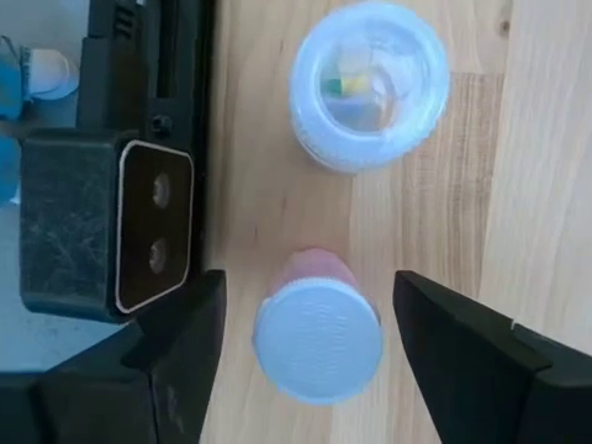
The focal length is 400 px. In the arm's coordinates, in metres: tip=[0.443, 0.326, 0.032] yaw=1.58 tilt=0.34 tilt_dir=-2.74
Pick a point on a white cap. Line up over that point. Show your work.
White cap: at (317, 332)
Where the gripper would land: (314, 288)
Gap right in the picture: about 0.002 m
Gap up in the picture: about -0.002 m
Picture right, in the arm's axes = (cos(yaw), sin(yaw)) = (cos(1.58), sin(1.58)) = (-0.009, 1.000)
Picture up, in the arm's axes = (-sin(yaw), cos(yaw)) = (-1.000, -0.009)
Move = gap right * picture right + gap up * picture up = 0.002 * (-0.009, 1.000) + (-0.002) * (-1.000, -0.009) = (0.002, 0.002) m
New position = tip + move = (0.443, 0.326) + (0.002, 0.002) = (0.445, 0.328) m
Length of the move = sqrt(0.002^2 + 0.002^2) = 0.003 m
Already lined up (within 0.02 m)? 0.003 < 0.02, so yes
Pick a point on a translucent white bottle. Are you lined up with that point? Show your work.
Translucent white bottle: at (371, 72)
Where the gripper would land: (314, 288)
Gap right in the picture: about 0.011 m
Gap up in the picture: about 0.049 m
Picture right, in the arm's axes = (cos(yaw), sin(yaw)) = (cos(1.58), sin(1.58)) = (-0.009, 1.000)
Picture up, in the arm's axes = (-sin(yaw), cos(yaw)) = (-1.000, -0.009)
Move = gap right * picture right + gap up * picture up = 0.011 * (-0.009, 1.000) + 0.049 * (-1.000, -0.009) = (-0.049, 0.011) m
New position = tip + move = (0.443, 0.326) + (-0.049, 0.011) = (0.394, 0.337) m
Length of the move = sqrt((-0.049)^2 + 0.011^2) = 0.050 m
Lined up (within 0.02 m)? 0.050 >= 0.02, so no
